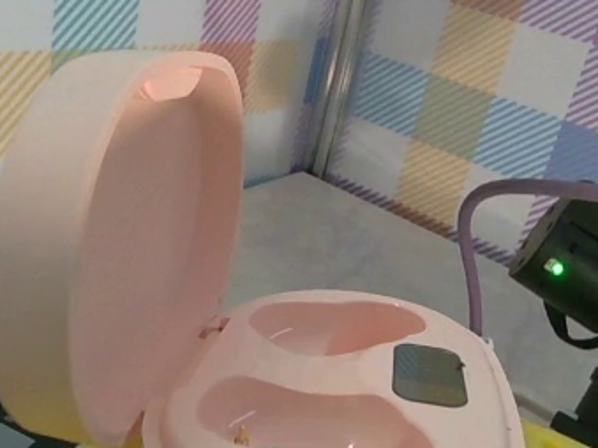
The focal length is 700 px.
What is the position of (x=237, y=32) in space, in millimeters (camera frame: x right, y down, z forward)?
(-65, -205, 740)

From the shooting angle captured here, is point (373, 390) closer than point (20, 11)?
Yes

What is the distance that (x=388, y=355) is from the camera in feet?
0.277

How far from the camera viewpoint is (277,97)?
84.9cm

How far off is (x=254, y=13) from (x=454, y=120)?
0.922 feet

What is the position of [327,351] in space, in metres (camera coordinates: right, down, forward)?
(0.004, 0.017, 0.095)

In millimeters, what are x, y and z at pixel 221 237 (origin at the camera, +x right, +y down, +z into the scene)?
(-11, 2, 103)

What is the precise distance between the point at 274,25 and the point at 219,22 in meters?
0.095

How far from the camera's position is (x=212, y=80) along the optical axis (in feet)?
0.295

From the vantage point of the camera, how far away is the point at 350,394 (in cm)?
7.5

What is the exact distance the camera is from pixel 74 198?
5.3cm

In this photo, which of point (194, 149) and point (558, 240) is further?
point (558, 240)

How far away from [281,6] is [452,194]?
0.316 metres

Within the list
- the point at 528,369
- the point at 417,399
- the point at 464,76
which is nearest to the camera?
the point at 417,399

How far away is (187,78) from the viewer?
0.085 meters

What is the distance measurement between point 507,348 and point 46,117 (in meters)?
0.606

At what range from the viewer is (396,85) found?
0.887 m

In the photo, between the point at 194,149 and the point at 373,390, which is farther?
the point at 194,149

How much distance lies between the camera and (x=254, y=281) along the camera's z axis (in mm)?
631

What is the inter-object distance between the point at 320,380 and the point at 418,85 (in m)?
0.828

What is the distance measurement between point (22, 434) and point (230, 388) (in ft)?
1.076

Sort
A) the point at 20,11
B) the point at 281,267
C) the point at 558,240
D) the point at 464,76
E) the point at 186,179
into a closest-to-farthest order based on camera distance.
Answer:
the point at 186,179 → the point at 558,240 → the point at 20,11 → the point at 281,267 → the point at 464,76

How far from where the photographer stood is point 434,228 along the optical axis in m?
0.901
